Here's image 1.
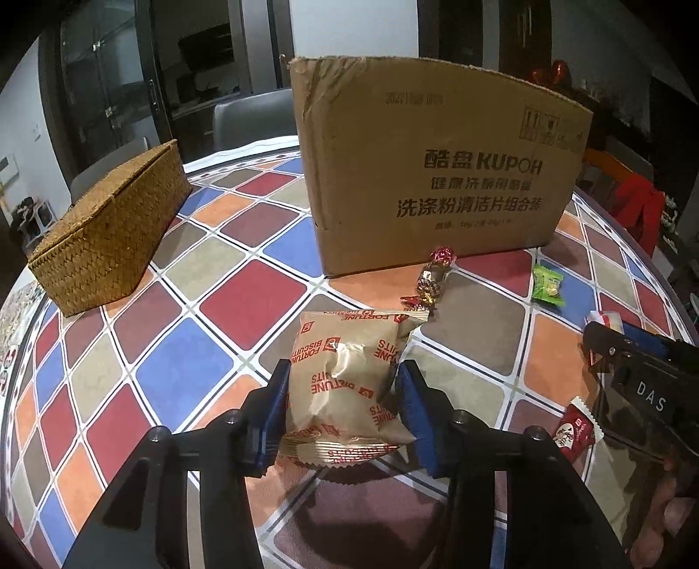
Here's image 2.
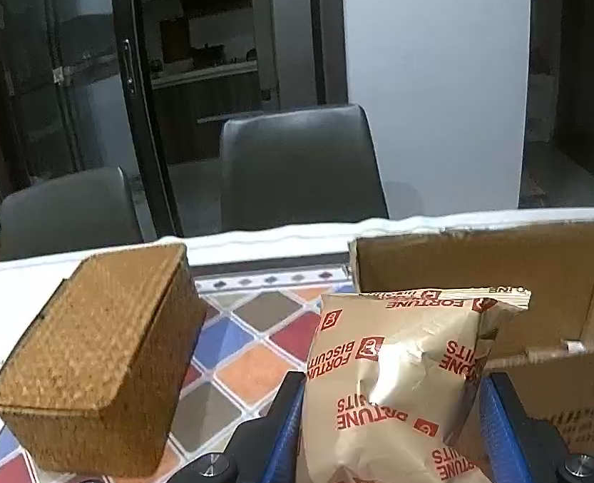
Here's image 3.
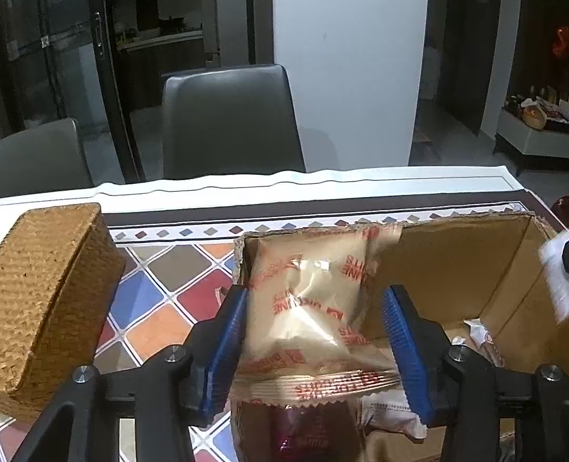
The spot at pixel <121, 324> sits thirty-three centimetres from the camera.
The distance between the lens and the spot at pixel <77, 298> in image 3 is twenty-eight centimetres.
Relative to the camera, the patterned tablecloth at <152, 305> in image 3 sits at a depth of thirty-five centimetres.
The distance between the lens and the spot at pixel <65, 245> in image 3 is thirty centimetres.
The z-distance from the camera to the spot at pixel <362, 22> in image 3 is one hundred centimetres.
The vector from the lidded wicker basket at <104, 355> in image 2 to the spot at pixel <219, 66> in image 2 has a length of three hundred twenty-seven centimetres.
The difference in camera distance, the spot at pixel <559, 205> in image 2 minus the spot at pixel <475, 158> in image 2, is eighty-two centimetres.
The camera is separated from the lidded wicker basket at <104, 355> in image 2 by thirty-five centimetres.
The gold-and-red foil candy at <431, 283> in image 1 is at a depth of seventeen centimetres.
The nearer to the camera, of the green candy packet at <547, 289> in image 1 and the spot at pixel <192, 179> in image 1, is the green candy packet at <547, 289> in image 1.
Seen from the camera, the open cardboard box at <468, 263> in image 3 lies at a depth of twenty-three centimetres.
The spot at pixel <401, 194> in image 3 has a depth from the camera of fifty centimetres.
